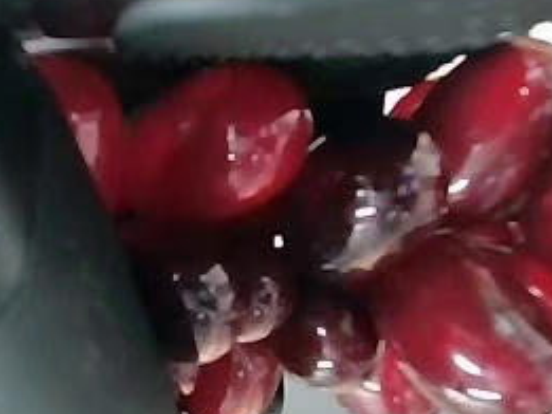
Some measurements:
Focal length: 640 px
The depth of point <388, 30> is 0.06 m.
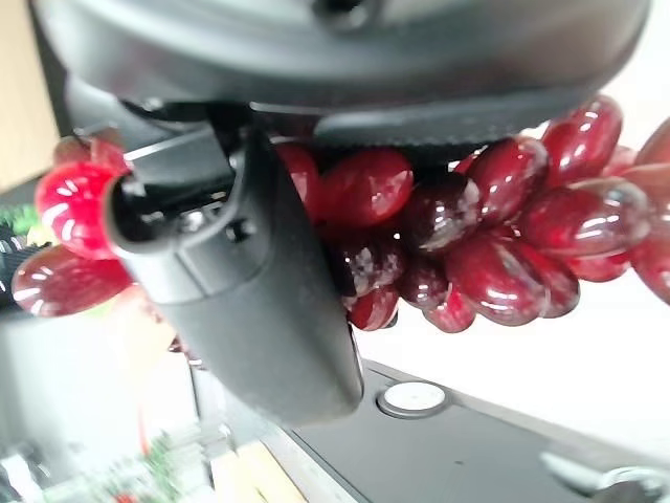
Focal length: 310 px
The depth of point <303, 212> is 0.06 m.
